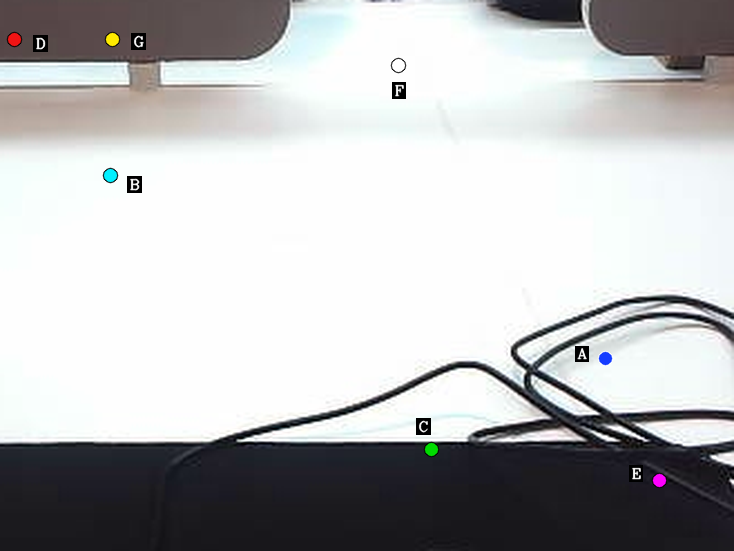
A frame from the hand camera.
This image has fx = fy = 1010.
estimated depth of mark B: 57.1 cm.
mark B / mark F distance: 27.6 cm.
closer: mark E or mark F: Mark E.
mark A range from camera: 42.2 cm.
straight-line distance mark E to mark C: 7.4 cm.
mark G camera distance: 67.6 cm.
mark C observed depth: 35.3 cm.
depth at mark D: 66.9 cm.
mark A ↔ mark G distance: 41.6 cm.
